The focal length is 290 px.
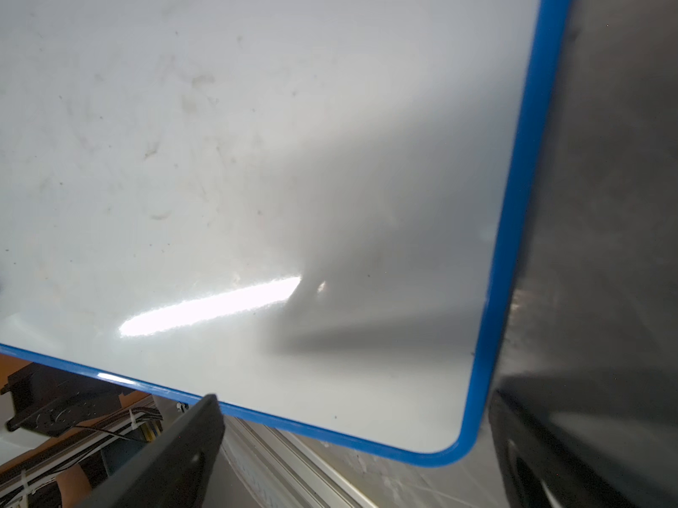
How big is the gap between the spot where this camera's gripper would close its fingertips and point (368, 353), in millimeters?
26

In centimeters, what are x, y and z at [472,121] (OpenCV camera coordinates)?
(3.4, -3.2, 7.1)

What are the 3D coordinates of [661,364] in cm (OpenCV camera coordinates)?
(8.0, 2.5, 6.5)

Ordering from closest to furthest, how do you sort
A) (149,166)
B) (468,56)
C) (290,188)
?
(468,56) → (290,188) → (149,166)

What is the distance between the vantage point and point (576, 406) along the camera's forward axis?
0.266 ft

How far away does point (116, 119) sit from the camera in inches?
4.78

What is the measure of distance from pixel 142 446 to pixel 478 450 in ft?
2.335

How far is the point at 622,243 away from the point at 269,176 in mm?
101

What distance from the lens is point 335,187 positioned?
90mm

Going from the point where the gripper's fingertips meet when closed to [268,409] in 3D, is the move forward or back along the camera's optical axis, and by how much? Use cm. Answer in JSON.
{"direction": "forward", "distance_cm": 6.1}

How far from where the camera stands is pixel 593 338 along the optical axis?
74 millimetres

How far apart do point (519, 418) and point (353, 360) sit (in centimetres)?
6.4

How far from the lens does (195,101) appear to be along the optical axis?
4.07 inches

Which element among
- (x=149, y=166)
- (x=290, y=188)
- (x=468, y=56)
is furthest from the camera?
(x=149, y=166)

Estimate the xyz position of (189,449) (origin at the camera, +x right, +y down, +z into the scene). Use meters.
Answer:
(-0.041, 0.050, 0.082)

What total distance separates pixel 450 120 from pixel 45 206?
7.83 inches

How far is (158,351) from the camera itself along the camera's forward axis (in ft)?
0.505

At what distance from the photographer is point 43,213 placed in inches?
6.26

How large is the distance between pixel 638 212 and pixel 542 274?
0.99 inches

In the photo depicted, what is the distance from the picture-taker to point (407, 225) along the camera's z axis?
88 mm

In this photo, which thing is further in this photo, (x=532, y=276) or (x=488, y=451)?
(x=488, y=451)

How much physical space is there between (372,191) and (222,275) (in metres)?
0.072

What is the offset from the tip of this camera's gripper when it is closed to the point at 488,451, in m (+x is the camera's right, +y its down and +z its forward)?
(0.050, 0.021, 0.010)

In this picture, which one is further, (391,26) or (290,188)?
(290,188)

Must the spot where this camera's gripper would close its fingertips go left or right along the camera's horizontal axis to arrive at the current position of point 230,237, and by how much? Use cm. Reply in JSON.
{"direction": "left", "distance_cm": 4.8}

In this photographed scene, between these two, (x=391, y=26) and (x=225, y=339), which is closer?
(x=391, y=26)

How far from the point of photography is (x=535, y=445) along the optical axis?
0.070m
